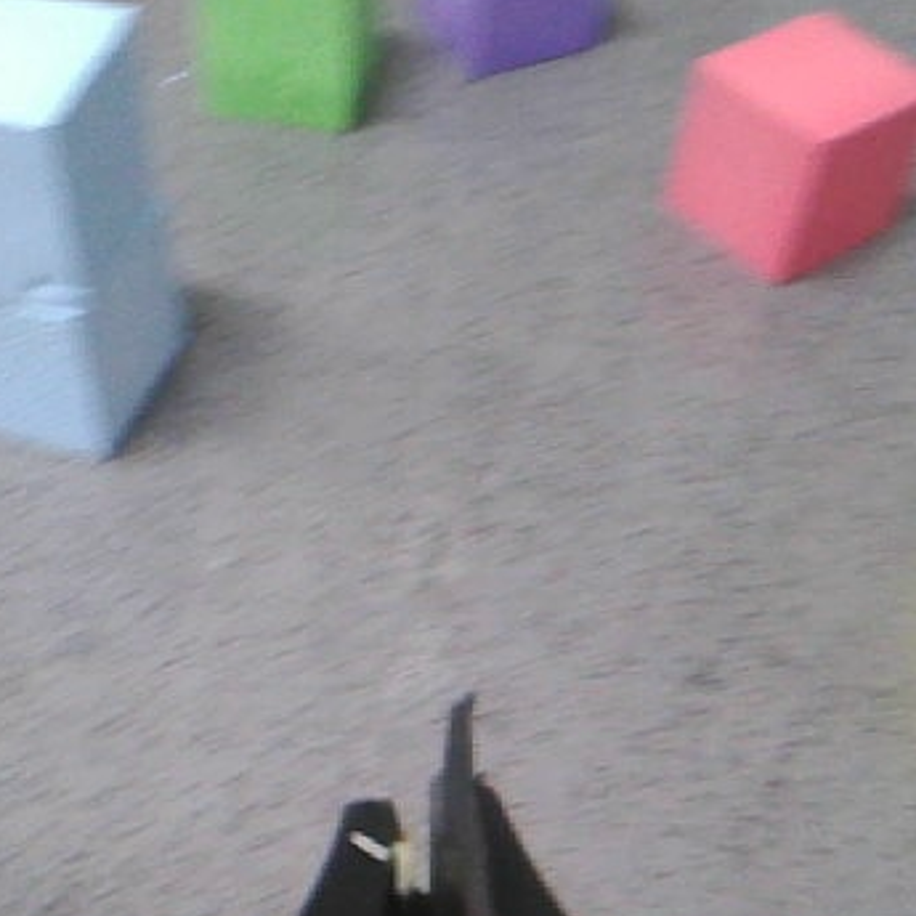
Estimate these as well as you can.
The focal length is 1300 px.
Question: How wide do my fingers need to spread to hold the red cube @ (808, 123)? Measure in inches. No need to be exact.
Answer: 4in

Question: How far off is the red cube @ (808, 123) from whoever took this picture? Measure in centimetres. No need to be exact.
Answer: 44cm

